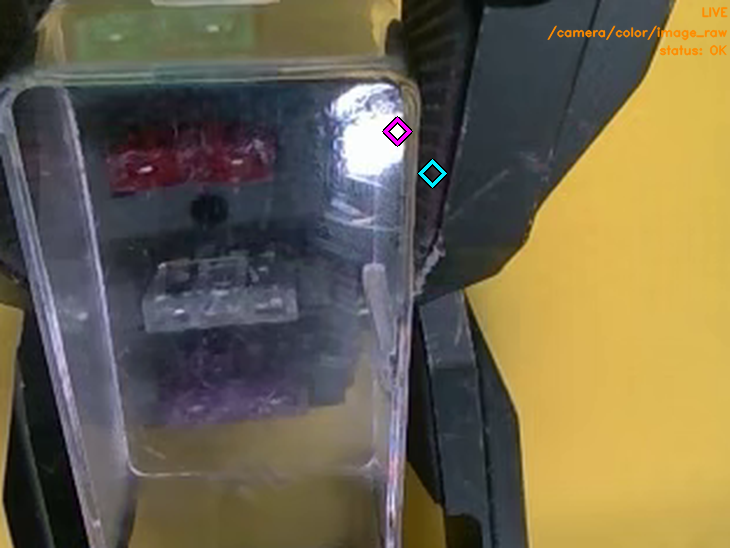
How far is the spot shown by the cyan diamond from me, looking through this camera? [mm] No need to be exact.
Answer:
It's roughly 78 mm from the lens.
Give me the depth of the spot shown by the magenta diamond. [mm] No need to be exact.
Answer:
It's about 82 mm away.
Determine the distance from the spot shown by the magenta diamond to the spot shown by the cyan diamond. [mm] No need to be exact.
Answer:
My estimate is 6 mm.
